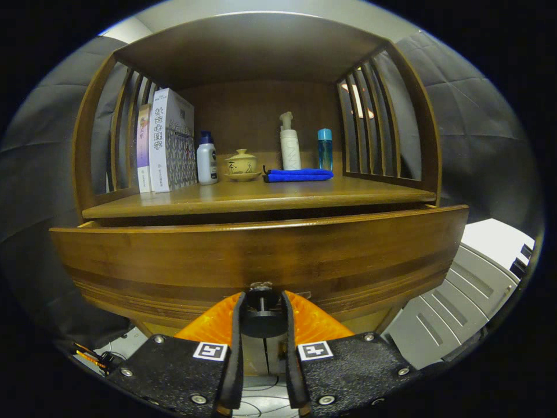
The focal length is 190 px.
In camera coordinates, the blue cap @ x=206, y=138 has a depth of 36.7 centimetres.
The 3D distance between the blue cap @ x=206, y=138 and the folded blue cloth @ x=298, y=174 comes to 21.9 centimetres.
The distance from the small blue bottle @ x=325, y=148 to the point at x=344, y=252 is 35.9 centimetres.
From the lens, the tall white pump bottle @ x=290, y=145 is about 43.3 centimetres away.
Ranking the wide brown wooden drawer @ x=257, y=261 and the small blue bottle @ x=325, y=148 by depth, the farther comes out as the small blue bottle.
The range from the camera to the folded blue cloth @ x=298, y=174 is 37.6 centimetres.
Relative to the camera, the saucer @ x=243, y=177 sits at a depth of 40.9 centimetres.
